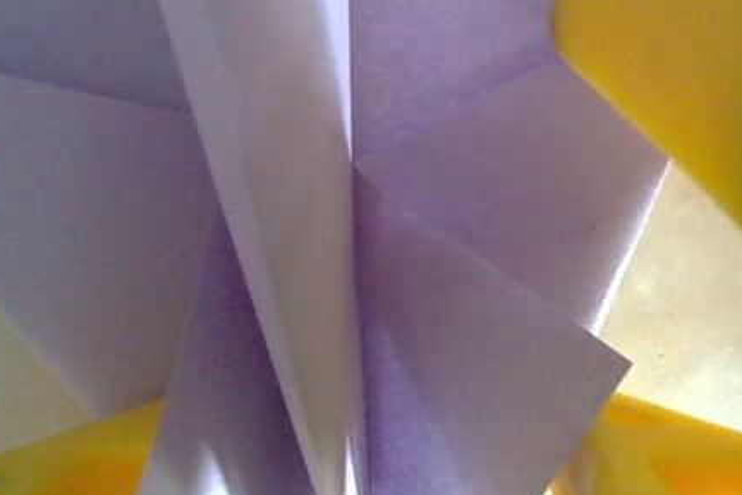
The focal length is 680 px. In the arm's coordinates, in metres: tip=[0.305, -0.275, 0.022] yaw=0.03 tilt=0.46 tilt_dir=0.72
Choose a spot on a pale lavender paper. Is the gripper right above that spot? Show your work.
Pale lavender paper: at (67, 200)
Going straight down, the gripper lands at: (411, 414)
Offset right in the image: about -0.041 m
Offset up in the image: about 0.031 m
Image right, in the arm's axes = (cos(yaw), sin(yaw)) = (cos(0.03), sin(0.03)) = (1.000, 0.030)
Image up, in the arm's axes = (-sin(yaw), cos(yaw)) = (-0.030, 1.000)
Move = offset right * image right + offset up * image up = -0.041 * (1.000, 0.030) + 0.031 * (-0.030, 1.000) = (-0.042, 0.030) m
Target = tip + move = (0.305, -0.275) + (-0.042, 0.030) = (0.263, -0.245) m
Length of the move = sqrt((-0.042)^2 + 0.030^2) = 0.052 m
Lined up (within 0.02 m)? 0.052 >= 0.02, so no
